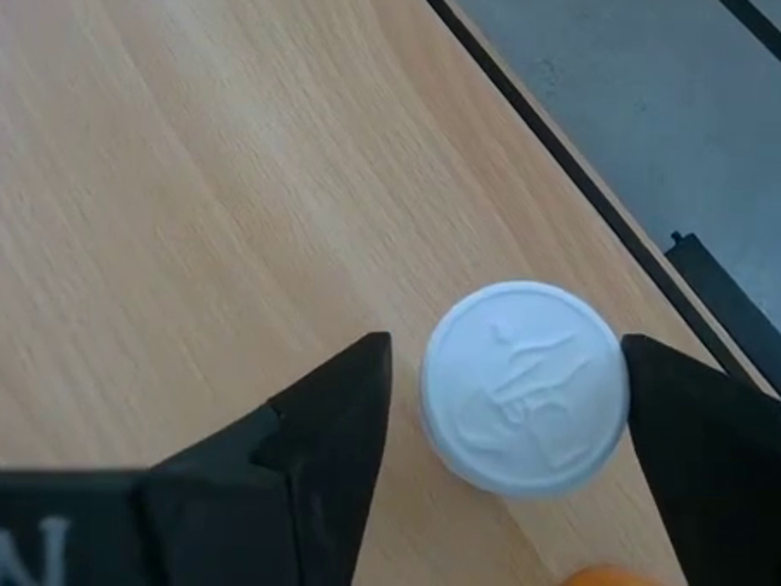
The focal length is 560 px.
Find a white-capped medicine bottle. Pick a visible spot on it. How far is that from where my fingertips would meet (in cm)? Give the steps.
Where the fingertips would meet: at (502, 367), depth ≈ 10.9 cm
White-capped medicine bottle: at (524, 384), depth ≈ 9.3 cm
Forward = object depth - fingertip depth = 9.3 - 10.9 = -1.6 cm
Right of the fingertips ≈ 0.2 cm
Down from the fingertips ≈ 0.0 cm
Straight-line distance = √(forward² + right² + down²) = √((-1.6)² + 0.2² + 0.0²) = 1.6 cm
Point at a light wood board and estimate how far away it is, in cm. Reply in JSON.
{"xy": [159, 189], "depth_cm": 18.0}
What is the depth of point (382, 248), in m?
0.181
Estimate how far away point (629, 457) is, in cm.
16.8
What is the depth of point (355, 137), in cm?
19.4
